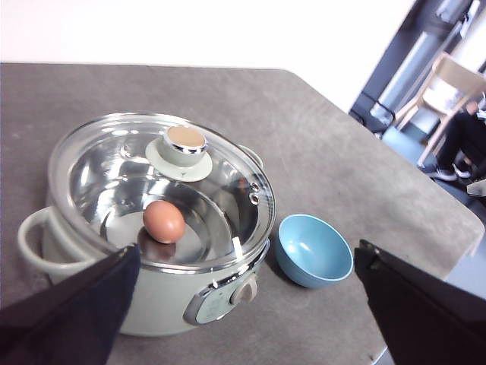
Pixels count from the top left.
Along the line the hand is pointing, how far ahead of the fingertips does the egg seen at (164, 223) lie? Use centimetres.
Roughly 25 centimetres ahead of the tips.

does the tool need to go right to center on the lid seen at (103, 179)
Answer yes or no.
No.

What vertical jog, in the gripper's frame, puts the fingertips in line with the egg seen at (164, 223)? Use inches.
It's 5 inches down.

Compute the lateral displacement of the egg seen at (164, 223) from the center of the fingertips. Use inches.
That's 4 inches left.

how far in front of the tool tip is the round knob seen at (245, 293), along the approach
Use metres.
About 0.18 metres along the axis.

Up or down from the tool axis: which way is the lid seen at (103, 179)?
It's down.

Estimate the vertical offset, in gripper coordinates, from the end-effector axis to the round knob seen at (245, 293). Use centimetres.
Shift 16 centimetres down.

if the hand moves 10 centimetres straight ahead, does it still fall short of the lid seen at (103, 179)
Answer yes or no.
Yes.

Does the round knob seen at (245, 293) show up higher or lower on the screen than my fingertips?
The round knob seen at (245, 293) is lower in the image.

